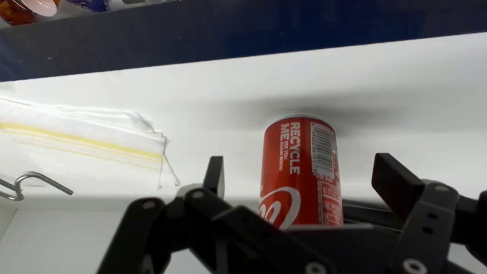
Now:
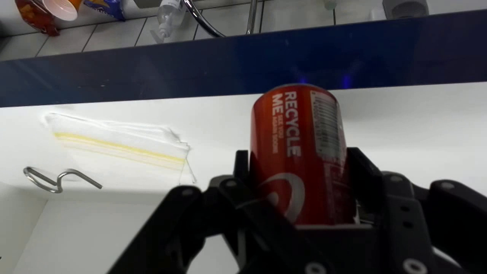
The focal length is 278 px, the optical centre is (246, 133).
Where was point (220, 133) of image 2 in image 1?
[202, 119]
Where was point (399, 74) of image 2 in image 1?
[438, 24]
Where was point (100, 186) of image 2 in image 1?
[71, 192]
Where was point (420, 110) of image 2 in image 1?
[464, 77]
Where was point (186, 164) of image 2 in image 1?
[164, 162]
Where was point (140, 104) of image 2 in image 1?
[96, 79]
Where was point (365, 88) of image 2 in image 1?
[393, 43]
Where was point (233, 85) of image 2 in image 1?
[214, 49]
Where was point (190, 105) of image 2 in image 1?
[160, 79]
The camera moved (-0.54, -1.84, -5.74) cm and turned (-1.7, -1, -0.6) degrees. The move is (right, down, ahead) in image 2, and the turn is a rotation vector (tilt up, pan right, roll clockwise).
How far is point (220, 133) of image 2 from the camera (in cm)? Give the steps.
In image 1: (202, 119)
Lens distortion: small
With the camera's turn undone = (202, 119) rotated by (1.7, 1, 0.6) degrees = (207, 110)
Parallax in y = 110 - 133 = -23 px
Pixels from centre = 110 - 133 = -23 px
Depth = (focal length × move down - pixels from centre × move ahead) / parallax = (278 × (-1.84) - (-23) × (-5.74)) / (-23) = (-511.52 - 132.02) / (-23) = -643.54 / (-23) = 28.0 cm
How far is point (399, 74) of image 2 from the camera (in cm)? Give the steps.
In image 1: (438, 24)
Lens distortion: small
With the camera's turn undone = (438, 24) rotated by (1.7, 1, 0.6) degrees = (449, 15)
Parallax in y = 15 - 74 = -59 px
Pixels from centre = 15 - 133 = -118 px
Depth = (focal length × move down - pixels from centre × move ahead) / parallax = (278 × (-1.84) - (-118) × (-5.74)) / (-59) = (-511.52 - 677.32) / (-59) = -1188.84 / (-59) = 20.1 cm
